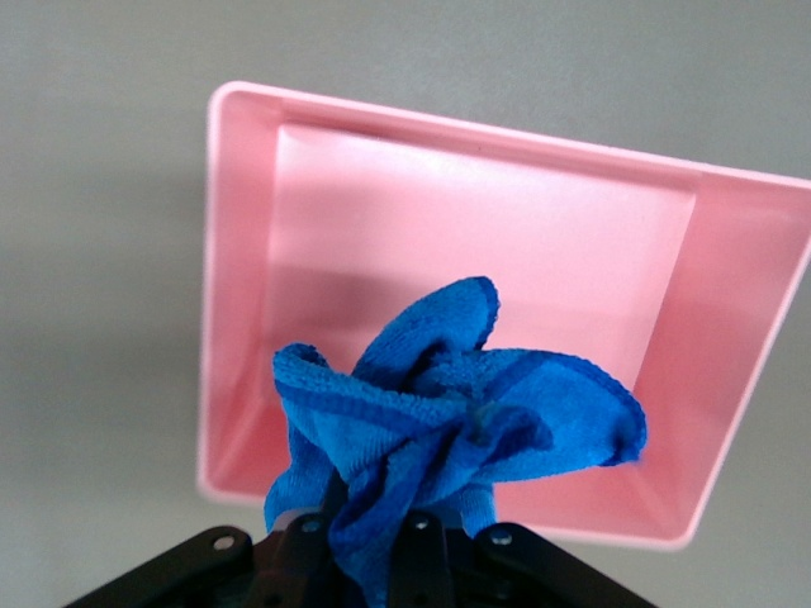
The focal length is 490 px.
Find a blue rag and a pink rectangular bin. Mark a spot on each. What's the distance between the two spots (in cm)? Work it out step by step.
Blue rag: at (437, 418), depth ≈ 11.5 cm
Pink rectangular bin: at (654, 266), depth ≈ 35.6 cm
Gap in the image plane ≈ 18.1 cm
Depth gap = 35.6 - 11.5 = 24.1 cm
Straight-line distance = √(gap in the image plane² + depth gap²) = √(18.1² + 24.1²) = 30.1 cm
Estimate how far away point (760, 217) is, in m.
0.286
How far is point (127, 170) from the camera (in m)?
0.326
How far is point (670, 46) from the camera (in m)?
0.310
